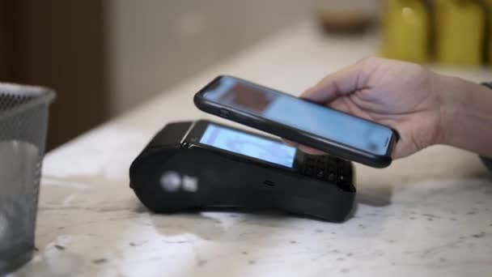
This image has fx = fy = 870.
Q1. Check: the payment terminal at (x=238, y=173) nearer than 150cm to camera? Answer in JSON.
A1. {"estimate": true}

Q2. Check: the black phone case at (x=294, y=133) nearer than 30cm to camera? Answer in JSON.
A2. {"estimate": false}

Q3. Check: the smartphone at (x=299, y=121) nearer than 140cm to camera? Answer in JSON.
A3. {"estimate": true}

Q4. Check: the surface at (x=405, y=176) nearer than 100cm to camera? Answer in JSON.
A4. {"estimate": true}

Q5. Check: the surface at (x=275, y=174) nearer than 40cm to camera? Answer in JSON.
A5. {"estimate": false}

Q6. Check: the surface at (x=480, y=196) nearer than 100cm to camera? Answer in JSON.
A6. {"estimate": true}

